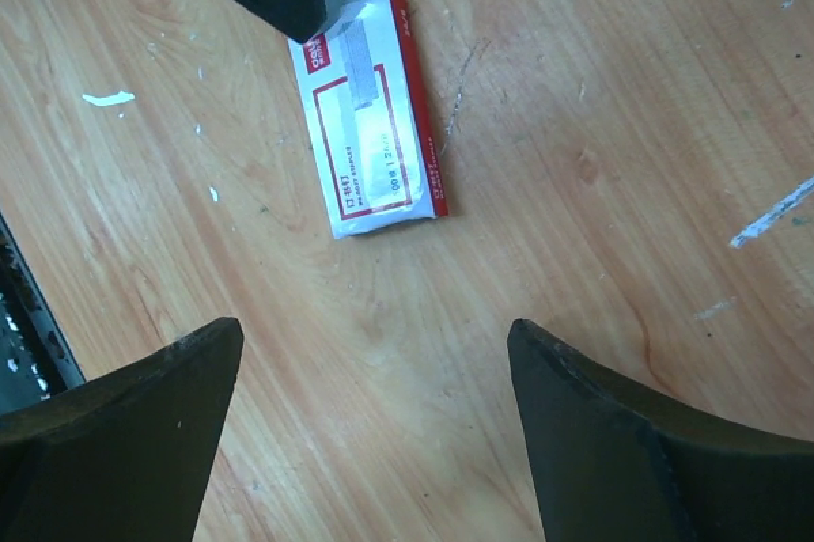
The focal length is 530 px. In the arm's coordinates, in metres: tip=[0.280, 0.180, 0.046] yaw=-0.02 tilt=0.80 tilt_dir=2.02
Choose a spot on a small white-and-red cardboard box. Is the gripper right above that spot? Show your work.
Small white-and-red cardboard box: pixel (359, 68)
Going straight down, the gripper lands at: (419, 305)
Gap right in the picture ≈ -0.014 m
Gap up in the picture ≈ 0.075 m
Picture right, in the arm's axes = (cos(yaw), sin(yaw)) = (cos(-0.02), sin(-0.02)) = (1.000, -0.020)
Picture up, in the arm's axes = (-sin(yaw), cos(yaw)) = (0.020, 1.000)
Move = gap right * picture right + gap up * picture up = -0.014 * (1.000, -0.020) + 0.075 * (0.020, 1.000) = (-0.013, 0.075) m
Target = tip + move = (0.280, 0.180) + (-0.013, 0.075) = (0.267, 0.255) m
Length of the move = sqrt((-0.013)^2 + 0.075^2) = 0.076 m
Lined up (within 0.02 m)? 0.076 >= 0.02, so no
